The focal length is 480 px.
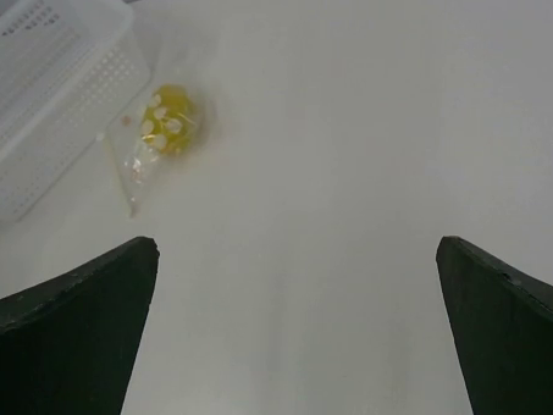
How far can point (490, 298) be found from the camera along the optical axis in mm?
108

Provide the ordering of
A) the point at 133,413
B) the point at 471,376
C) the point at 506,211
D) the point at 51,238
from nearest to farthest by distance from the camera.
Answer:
the point at 471,376 < the point at 506,211 < the point at 133,413 < the point at 51,238

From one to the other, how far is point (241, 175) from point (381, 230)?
17.8cm

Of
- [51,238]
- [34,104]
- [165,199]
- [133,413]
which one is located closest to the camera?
[133,413]

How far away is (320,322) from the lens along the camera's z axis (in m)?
0.433

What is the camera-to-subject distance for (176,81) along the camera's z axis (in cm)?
66.3

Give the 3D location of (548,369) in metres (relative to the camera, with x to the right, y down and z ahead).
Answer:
(0.047, 0.028, 0.081)

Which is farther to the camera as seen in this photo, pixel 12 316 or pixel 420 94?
pixel 420 94

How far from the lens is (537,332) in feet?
0.281

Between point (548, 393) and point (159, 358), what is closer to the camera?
point (548, 393)

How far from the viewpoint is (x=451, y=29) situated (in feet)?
1.690

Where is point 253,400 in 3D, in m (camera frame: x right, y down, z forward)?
(-0.020, 0.169, 0.429)

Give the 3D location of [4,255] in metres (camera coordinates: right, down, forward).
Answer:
(-0.349, 0.061, 0.639)

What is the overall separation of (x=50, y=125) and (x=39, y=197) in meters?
0.119

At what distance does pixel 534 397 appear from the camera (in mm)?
86

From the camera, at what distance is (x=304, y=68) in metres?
0.577

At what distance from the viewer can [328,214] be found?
18.74 inches

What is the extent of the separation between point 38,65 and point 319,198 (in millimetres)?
554

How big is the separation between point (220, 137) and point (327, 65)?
156 millimetres

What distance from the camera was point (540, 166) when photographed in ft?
1.351

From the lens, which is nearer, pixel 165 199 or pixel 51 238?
pixel 165 199

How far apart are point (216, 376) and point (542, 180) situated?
1.126ft

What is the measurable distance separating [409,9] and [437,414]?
441 millimetres
